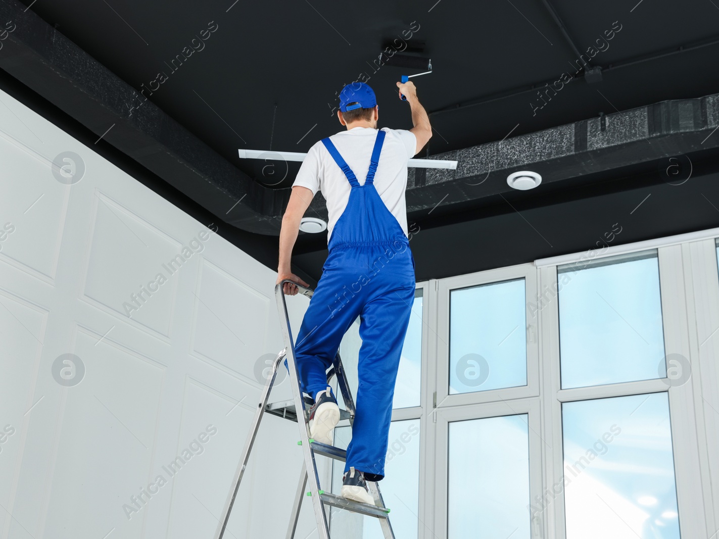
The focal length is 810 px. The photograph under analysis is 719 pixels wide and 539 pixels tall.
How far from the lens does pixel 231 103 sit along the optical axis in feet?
15.1

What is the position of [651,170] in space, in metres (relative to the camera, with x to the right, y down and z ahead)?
(1.74, -0.59, 4.82)

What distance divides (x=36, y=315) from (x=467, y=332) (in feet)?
9.83

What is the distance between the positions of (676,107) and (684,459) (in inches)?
81.2

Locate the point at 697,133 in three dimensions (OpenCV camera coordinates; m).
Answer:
(1.74, -0.70, 4.16)

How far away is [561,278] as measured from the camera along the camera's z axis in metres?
5.60

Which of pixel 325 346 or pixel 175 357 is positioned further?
pixel 175 357

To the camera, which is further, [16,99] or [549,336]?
[549,336]

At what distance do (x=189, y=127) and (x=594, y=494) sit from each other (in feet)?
10.9

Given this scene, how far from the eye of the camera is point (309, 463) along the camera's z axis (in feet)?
7.81

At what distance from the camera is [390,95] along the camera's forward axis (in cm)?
447

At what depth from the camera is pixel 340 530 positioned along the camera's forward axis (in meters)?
5.73

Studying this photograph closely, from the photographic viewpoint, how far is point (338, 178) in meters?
2.73

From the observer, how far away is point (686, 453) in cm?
476

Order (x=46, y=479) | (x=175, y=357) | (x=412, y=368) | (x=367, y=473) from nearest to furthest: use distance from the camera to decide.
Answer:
(x=367, y=473) → (x=46, y=479) → (x=175, y=357) → (x=412, y=368)

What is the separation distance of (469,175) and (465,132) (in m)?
0.28

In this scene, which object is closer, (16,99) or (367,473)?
(367,473)

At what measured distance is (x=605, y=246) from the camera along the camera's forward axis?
5421mm

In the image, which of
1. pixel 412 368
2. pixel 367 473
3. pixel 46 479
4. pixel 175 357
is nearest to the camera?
pixel 367 473

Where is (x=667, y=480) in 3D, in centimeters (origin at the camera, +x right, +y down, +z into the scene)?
(183, 126, 480)

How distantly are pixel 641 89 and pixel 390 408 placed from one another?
2.75 m

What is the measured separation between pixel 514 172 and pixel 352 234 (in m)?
2.25

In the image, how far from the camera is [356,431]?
2436mm
